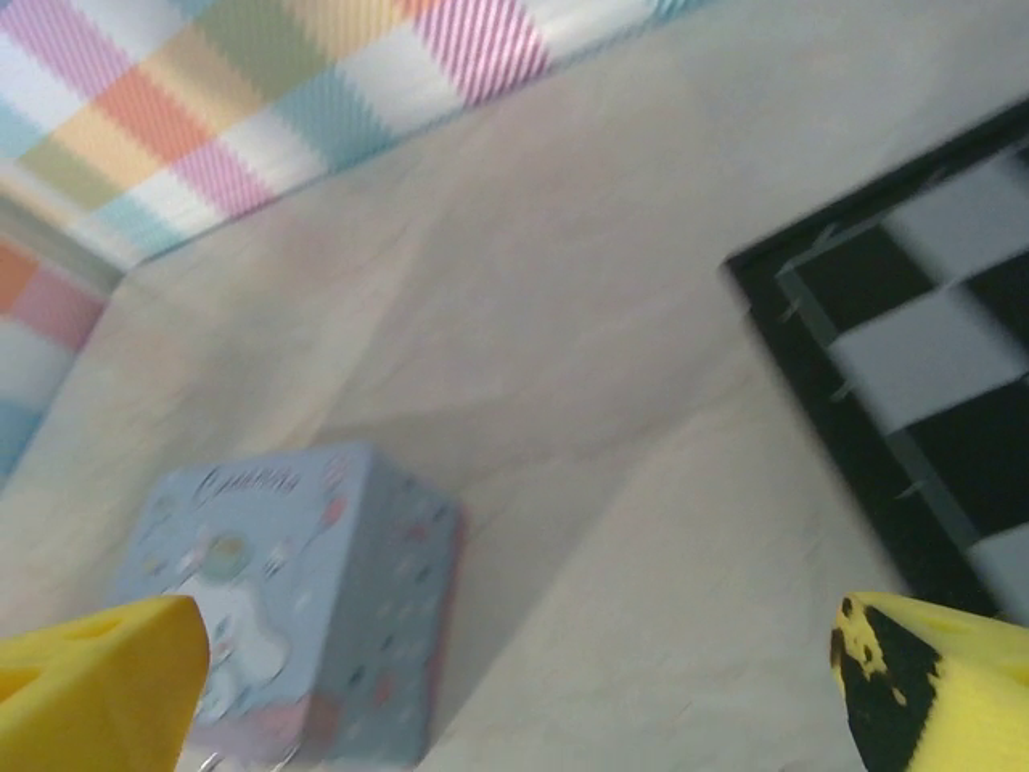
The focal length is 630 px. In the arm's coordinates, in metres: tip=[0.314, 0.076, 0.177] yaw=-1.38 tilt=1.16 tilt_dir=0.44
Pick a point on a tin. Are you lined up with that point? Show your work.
Tin: pixel (298, 603)
Where the gripper would land, going straight down: (767, 750)
Error right in the image ≈ -0.154 m
Error up in the image ≈ 0.055 m
Image right, in the arm's axes = (cos(yaw), sin(yaw)) = (cos(-1.38), sin(-1.38)) = (0.190, -0.982)
Image up, in the arm's axes = (-sin(yaw), cos(yaw)) = (0.982, 0.190)
Move = error right × image right + error up × image up = -0.154 × (0.190, -0.982) + 0.055 × (0.982, 0.190) = (0.025, 0.162) m
New position = tip + move = (0.314, 0.076) + (0.025, 0.162) = (0.339, 0.238) m
Length of the move = √(0.025² + 0.162²) = 0.164 m
Lined up (within 0.02 m)? 0.164 ≥ 0.02, so no
